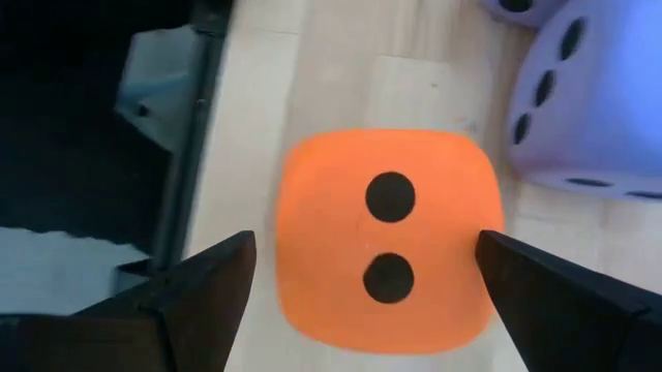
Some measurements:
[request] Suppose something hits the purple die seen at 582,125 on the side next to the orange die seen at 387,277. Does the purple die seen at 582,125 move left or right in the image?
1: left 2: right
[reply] 2
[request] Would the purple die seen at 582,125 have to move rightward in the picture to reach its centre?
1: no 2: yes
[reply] 1
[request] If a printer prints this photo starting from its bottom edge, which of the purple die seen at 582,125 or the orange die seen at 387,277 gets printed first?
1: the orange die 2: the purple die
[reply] 1
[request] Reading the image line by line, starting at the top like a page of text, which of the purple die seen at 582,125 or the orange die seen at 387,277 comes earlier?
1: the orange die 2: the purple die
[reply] 2
